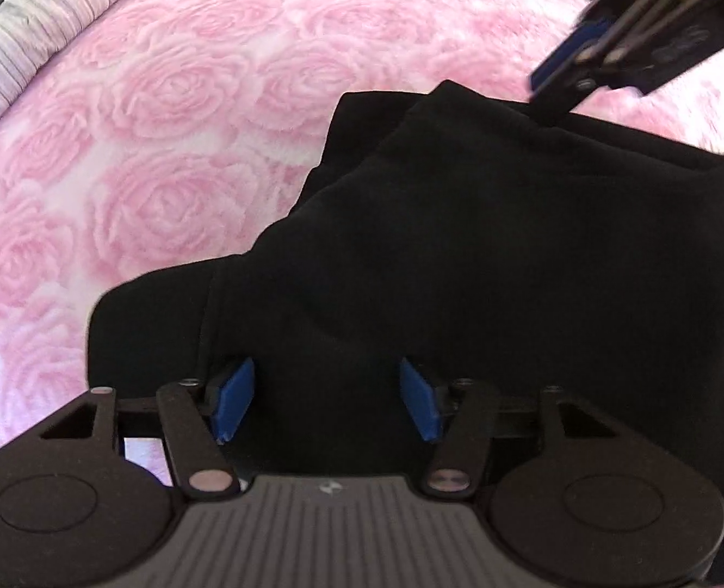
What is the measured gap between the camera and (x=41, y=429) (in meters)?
0.063

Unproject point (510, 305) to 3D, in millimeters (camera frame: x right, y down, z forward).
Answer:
(66, 6, 173)

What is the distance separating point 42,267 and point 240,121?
0.185 m

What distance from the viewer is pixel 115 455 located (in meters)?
0.061

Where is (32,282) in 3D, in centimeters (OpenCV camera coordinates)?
(-23.8, -0.5, 22.6)

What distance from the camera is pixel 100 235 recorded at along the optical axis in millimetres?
237

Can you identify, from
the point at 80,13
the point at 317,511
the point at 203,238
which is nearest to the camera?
the point at 317,511

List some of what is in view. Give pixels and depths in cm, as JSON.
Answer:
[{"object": "pink rose-patterned bed", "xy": [148, 110], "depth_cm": 27.7}, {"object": "black garment", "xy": [474, 257], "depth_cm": 17.6}]

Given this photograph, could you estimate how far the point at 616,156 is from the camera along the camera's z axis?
0.589 feet

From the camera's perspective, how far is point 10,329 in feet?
0.698

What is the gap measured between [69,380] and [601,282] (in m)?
0.299

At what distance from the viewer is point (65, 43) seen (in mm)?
315

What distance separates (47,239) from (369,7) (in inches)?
13.45

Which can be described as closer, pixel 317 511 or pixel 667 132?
pixel 317 511

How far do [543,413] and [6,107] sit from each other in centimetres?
53.5

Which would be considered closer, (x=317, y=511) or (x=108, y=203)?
(x=317, y=511)

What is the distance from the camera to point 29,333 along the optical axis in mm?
211

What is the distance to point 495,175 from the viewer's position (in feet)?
0.609
